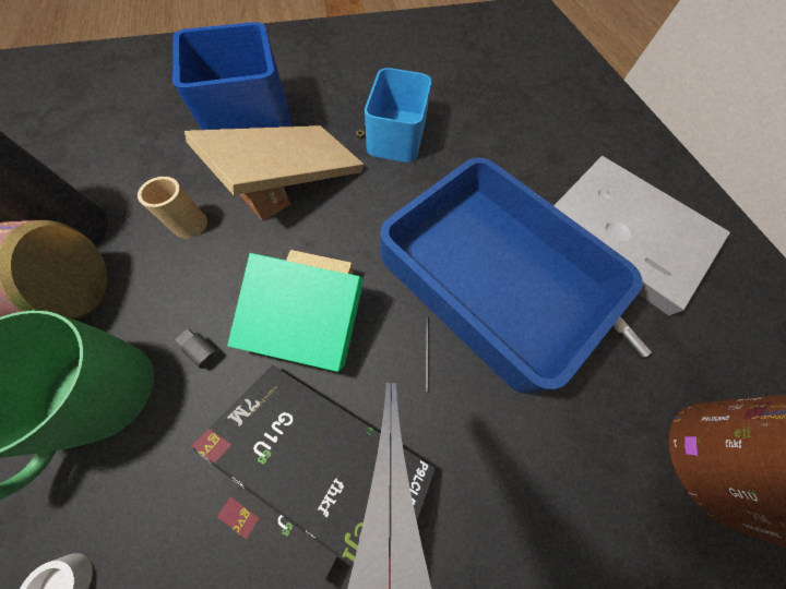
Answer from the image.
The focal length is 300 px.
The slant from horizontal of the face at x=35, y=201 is 90°.
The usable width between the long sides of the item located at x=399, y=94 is 61 millimeters.
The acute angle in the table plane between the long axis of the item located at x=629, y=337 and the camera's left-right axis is 61°.
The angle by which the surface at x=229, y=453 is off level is 25°.
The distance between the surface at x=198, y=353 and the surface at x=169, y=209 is 139 millimeters.
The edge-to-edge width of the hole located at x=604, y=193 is 15 millimeters.
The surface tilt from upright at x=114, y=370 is 2°.
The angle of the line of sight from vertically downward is 24°.
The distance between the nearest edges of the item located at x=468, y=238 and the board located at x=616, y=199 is 11 millimeters.
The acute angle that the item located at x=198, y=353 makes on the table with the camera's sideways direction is 38°.
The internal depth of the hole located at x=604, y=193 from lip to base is 8 millimeters.
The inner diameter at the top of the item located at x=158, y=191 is 30 millimeters.
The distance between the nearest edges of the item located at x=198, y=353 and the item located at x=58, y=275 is 82 millimeters.
